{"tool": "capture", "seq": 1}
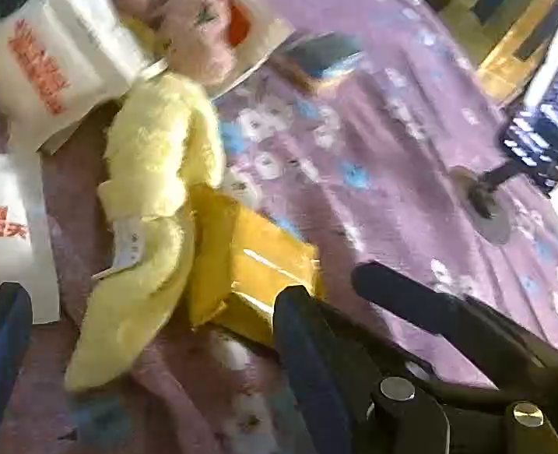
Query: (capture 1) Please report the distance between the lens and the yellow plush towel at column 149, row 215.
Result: around 18.2 cm
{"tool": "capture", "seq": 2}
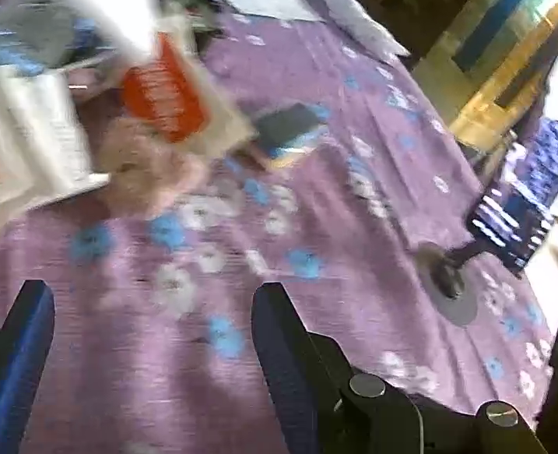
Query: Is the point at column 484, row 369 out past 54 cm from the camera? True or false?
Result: false
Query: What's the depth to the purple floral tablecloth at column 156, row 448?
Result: around 17.5 cm
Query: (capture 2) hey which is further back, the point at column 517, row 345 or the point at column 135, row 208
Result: the point at column 517, row 345
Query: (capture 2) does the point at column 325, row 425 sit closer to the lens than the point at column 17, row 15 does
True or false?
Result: true
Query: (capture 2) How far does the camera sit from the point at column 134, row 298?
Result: around 21.5 cm
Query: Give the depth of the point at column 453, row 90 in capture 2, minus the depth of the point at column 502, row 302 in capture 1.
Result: 185.3 cm
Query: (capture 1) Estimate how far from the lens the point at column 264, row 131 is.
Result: around 28.5 cm
